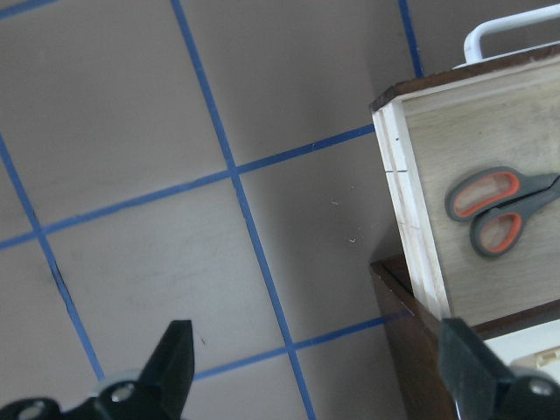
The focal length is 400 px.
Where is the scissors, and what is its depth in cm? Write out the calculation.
Location: (500, 197)
Endpoints: (478, 172), (526, 221)
Span in the image = √((526 − 478)² + (221 − 172)²) = 69 px
Actual span ≈ 6.4 cm
Depth = focal length × actual span ÷ span in the image = 400 × 6.4 ÷ 69 = 37.1 cm
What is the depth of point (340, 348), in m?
0.52
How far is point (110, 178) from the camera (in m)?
0.48
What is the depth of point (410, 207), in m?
0.36
